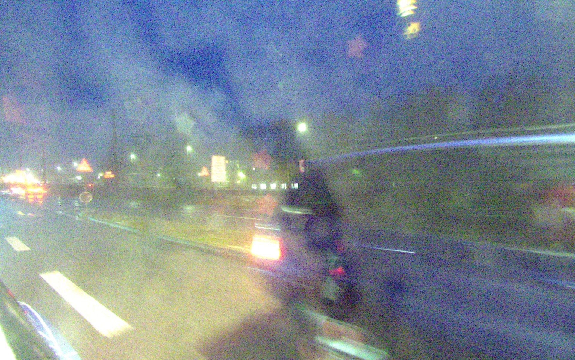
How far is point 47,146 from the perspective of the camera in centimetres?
1635

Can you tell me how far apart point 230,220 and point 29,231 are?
7.06 m

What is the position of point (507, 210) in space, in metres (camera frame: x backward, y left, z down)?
(-1.40, -1.05, 0.14)

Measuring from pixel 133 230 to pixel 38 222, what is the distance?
22.6ft

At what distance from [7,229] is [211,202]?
12.3 meters

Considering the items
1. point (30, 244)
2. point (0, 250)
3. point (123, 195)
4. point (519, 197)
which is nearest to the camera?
point (519, 197)

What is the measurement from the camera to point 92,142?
1767cm

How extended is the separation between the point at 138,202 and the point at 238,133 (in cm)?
4290

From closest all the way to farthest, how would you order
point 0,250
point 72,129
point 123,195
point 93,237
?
point 0,250 < point 93,237 < point 72,129 < point 123,195

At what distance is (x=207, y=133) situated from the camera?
23010 millimetres

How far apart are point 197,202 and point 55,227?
1163cm

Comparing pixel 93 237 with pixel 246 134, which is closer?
pixel 93 237

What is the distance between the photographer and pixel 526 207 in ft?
4.85

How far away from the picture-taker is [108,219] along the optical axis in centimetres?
1364

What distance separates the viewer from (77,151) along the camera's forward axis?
17.1 m

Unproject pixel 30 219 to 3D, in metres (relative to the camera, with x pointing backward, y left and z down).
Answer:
(-14.78, 12.47, 1.93)

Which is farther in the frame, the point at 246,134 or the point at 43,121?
the point at 246,134

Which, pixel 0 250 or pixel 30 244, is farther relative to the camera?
pixel 30 244

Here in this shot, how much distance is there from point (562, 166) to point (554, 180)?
0.72 ft

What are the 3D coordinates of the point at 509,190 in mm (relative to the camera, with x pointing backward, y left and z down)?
(-1598, -1210, 57)

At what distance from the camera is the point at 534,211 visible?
1.36m

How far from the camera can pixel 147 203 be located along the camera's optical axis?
27.0 meters

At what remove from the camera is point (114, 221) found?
40.1 feet
